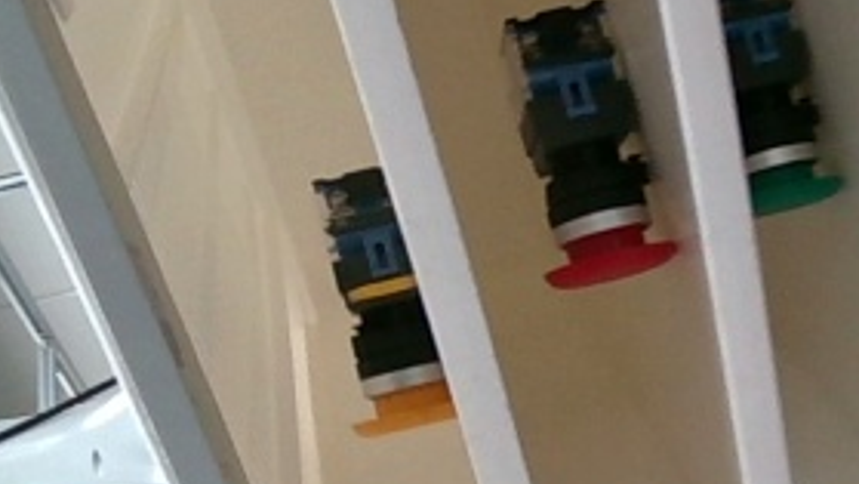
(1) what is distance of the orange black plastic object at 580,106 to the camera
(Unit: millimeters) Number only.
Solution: 343
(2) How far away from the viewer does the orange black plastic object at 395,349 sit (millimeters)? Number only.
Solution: 347
